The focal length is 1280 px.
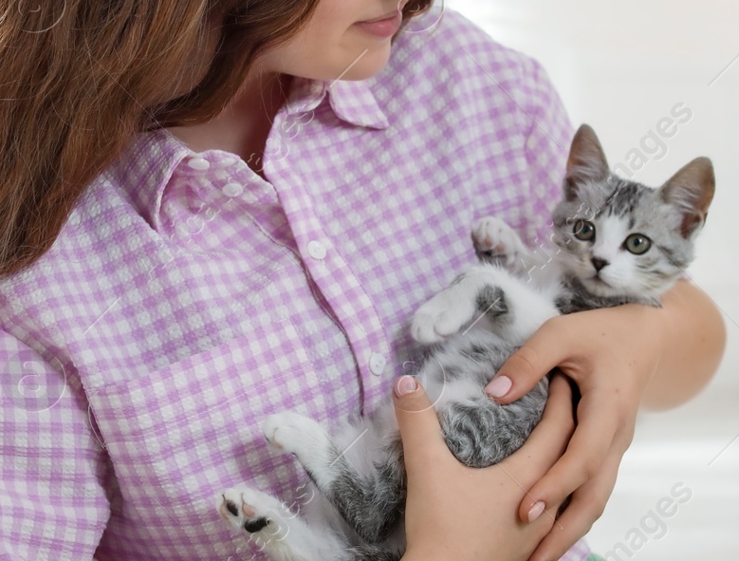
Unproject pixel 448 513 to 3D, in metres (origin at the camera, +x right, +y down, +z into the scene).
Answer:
(0.06, 0.17, 0.95)

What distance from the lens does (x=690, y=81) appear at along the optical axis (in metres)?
3.59

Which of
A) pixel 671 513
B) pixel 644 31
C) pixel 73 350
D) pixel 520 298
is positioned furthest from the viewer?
pixel 644 31

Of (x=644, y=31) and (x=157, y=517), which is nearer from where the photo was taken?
(x=157, y=517)

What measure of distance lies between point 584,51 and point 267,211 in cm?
265

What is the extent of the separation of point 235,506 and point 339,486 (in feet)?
0.32

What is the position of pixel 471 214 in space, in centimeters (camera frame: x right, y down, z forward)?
(9, -6, 116)

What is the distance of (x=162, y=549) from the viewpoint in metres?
1.00

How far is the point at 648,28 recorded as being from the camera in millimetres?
3572

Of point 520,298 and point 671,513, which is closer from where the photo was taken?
point 520,298

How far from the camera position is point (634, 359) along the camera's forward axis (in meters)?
1.11

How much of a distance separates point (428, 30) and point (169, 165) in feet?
1.01

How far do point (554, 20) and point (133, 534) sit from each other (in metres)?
2.80

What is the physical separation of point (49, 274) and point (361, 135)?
32 cm

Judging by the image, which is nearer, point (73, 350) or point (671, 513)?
point (73, 350)

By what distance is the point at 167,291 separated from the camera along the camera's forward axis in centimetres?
99

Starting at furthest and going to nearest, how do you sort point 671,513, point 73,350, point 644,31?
point 644,31 → point 671,513 → point 73,350

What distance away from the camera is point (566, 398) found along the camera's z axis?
1.06m

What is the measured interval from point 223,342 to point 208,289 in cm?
4

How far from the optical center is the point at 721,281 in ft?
12.0

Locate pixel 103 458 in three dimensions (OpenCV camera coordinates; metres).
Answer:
(-0.20, 0.14, 0.97)

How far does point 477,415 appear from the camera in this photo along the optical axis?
1055 millimetres

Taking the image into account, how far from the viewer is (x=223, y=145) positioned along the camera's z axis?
3.66 ft
